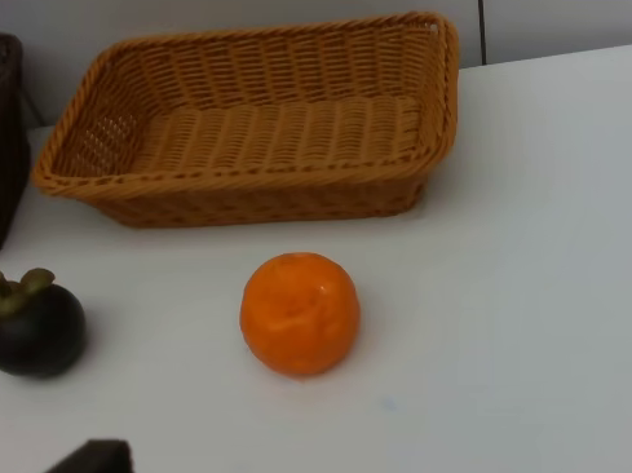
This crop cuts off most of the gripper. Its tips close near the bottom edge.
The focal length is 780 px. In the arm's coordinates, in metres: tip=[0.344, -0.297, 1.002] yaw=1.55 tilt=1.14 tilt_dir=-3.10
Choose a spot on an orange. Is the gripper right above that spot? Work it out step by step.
Orange: at (299, 313)
Where the gripper would land: below the picture
Offset right in the picture ≈ -0.073 m
Offset up in the picture ≈ 0.224 m
Picture right, in the arm's axes = (cos(yaw), sin(yaw)) = (cos(1.55), sin(1.55)) = (0.021, 1.000)
Picture up, in the arm's axes = (-sin(yaw), cos(yaw)) = (-1.000, 0.021)
Move = offset right * picture right + offset up * picture up = -0.073 * (0.021, 1.000) + 0.224 * (-1.000, 0.021) = (-0.226, -0.068) m
New position = tip + move = (0.344, -0.297) + (-0.226, -0.068) = (0.118, -0.365) m
Distance to move = sqrt((-0.226)^2 + (-0.068)^2) = 0.236 m
Lined up (within 0.02 m)? 0.236 >= 0.02, so no
